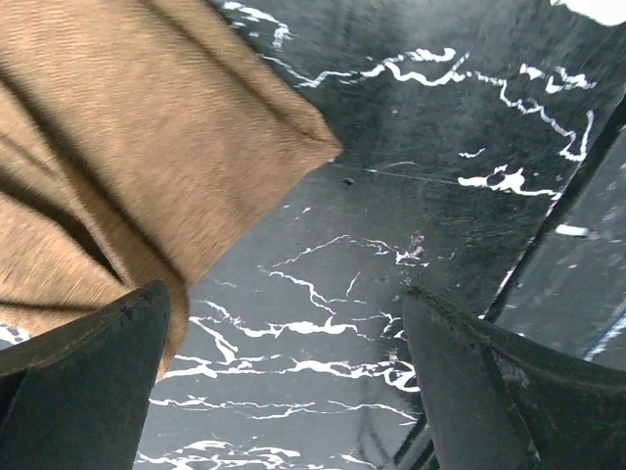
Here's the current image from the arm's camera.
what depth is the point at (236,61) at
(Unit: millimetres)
The camera is 126 mm from the point at (236,61).
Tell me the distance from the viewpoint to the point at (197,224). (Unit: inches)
I'd say 6 in.
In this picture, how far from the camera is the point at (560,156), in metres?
The depth is 0.17 m.
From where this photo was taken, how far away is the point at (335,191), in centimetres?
I'd say 17 cm.
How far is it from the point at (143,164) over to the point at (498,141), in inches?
Roughly 5 in.
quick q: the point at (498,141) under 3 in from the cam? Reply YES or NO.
NO.
